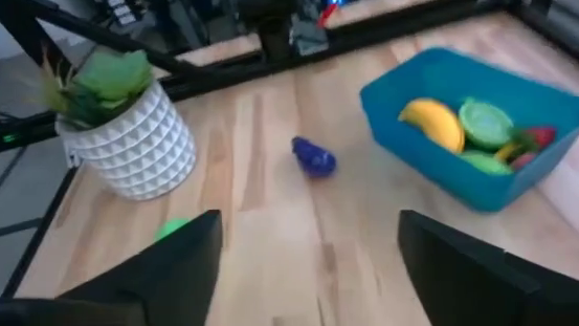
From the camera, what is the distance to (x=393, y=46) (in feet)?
1.823

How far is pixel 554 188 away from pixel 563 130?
55 mm

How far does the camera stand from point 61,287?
1.272ft

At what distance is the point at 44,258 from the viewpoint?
16.88 inches

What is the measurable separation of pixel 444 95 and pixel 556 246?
219 mm

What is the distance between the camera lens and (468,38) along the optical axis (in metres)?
0.520

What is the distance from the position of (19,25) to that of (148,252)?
0.595m

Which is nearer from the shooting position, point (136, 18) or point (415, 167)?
point (415, 167)

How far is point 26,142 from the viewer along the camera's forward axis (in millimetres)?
664

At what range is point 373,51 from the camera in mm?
562

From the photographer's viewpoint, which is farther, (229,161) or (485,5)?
(485,5)

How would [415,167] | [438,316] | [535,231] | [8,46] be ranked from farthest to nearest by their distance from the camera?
[8,46] → [415,167] → [535,231] → [438,316]

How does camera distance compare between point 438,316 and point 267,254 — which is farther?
point 267,254

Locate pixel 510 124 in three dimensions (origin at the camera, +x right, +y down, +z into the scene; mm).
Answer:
(232, -41, 359)

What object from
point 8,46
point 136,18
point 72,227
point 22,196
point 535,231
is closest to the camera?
point 535,231

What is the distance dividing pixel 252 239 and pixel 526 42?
1.506 feet

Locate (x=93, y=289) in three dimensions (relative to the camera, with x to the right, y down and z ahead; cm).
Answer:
(-3.5, 2.3, 6.0)

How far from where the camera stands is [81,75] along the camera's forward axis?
1.246 feet

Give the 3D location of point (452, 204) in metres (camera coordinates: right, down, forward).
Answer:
(0.160, 0.041, 0.335)

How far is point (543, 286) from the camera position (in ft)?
0.201

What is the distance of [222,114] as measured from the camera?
0.549 m

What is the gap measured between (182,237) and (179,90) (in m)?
0.566
